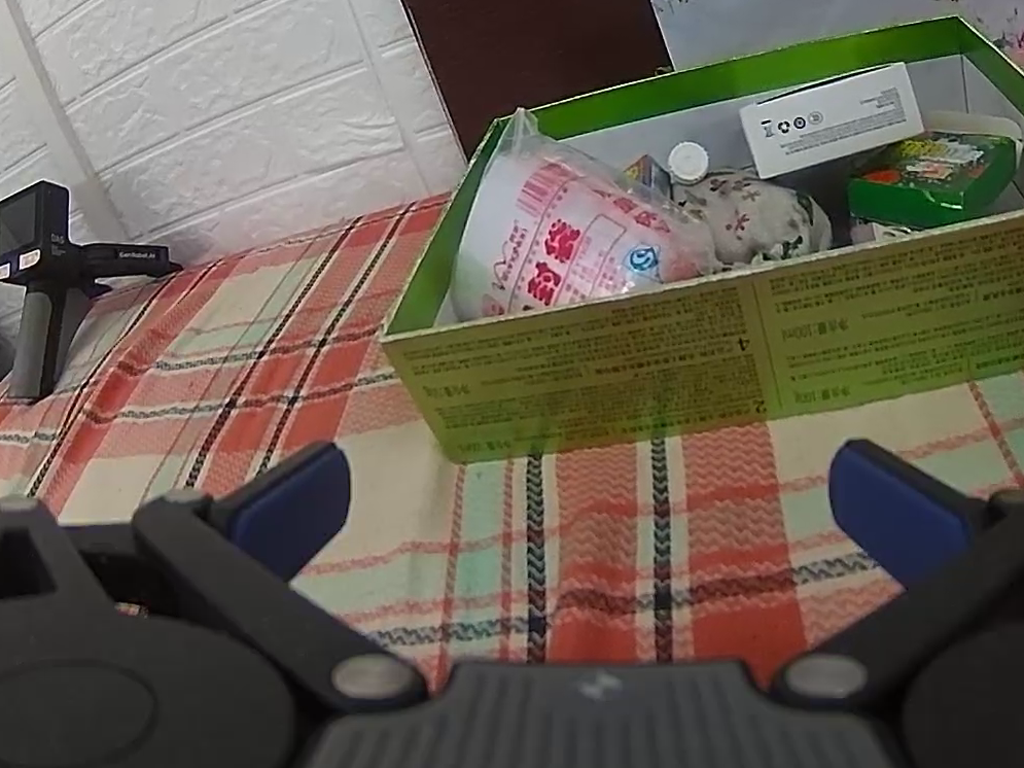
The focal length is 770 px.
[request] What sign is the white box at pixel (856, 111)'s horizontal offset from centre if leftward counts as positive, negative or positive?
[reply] Negative
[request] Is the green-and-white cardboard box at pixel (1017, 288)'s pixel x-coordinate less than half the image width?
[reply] No
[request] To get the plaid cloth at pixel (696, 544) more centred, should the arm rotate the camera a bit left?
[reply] No
